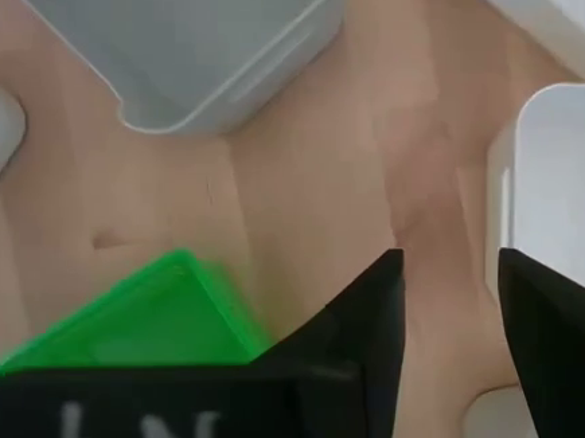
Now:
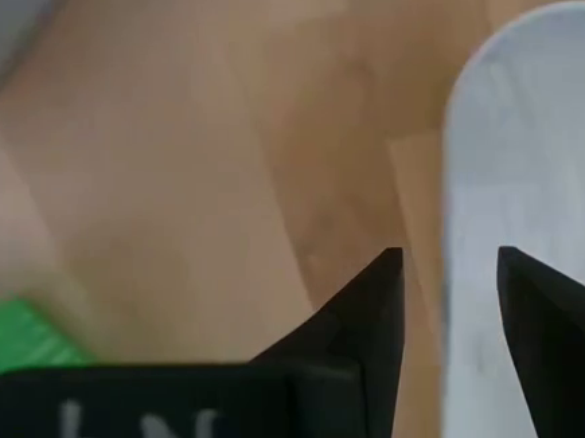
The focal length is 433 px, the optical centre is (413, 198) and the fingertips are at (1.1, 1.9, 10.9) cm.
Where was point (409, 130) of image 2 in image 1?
[467, 165]
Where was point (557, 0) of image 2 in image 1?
[556, 82]
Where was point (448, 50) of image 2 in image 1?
[489, 122]
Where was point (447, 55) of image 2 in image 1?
[489, 125]
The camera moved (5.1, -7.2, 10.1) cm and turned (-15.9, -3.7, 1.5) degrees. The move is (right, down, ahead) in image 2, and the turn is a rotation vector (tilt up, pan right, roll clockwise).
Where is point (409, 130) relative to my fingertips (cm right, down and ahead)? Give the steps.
Match in image 1: (467, 165)
Lens distortion: small
With the camera's turn undone = (467, 165) rotated by (15.9, 3.7, -1.5) degrees = (498, 35)
Disparity in y = 35 − 130 = -95 px
Pixels from centre = 35 − 198 = -163 px
Depth = (focal length × move down − pixels from centre × move ahead) ÷ disparity = (433 × (-7.2) − (-163) × 10.1) ÷ (-95) = (-3117.6 − (-1646.3)) ÷ (-95) = -1471.3 ÷ (-95) = 15.5 cm
Right of the camera = (x − centre x) × depth ÷ focal length = (409 − 413) × 15.5 ÷ 433 = -0.1 cm
Down from the camera = (y − centre y) × depth ÷ focal length = (130 − 198) × 15.5 ÷ 433 = -2.4 cm
Offset = (right, down, depth) − fingertips = (-0.1, -2.4, 15.5) − (1.1, 1.9, 10.9) = (-1.2, -4.3, 4.6) cm
Would the fingertips close on that exact spot? no
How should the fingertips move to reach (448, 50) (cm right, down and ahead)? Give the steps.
Match in image 1: (489, 122)
Lens distortion: small
With the camera's turn undone = (489, 122) rotated by (15.9, 3.7, -1.5) degrees = (523, -17)
Disparity in x = 523 − 448 = 75 px
Pixels from centre = 523 − 413 = 110 px
Depth = (focal length × move right − pixels from centre × move ahead) ÷ disparity = (433 × 5.1 − 110 × 10.1) ÷ 75 = (2208.3 − 1111) ÷ 75 = 1097.3 ÷ 75 = 14.6 cm
Right of the camera = (x − centre x) × depth ÷ focal length = (448 − 413) × 14.6 ÷ 433 = 1.2 cm
Down from the camera = (y − centre y) × depth ÷ focal length = (50 − 198) × 14.6 ÷ 433 = -5.0 cm
Offset = (right, down, depth) − fingertips = (1.2, -5.0, 14.6) − (1.1, 1.9, 10.9) = (0.1, -6.9, 3.7) cm
Would the fingertips close on that exact spot? no
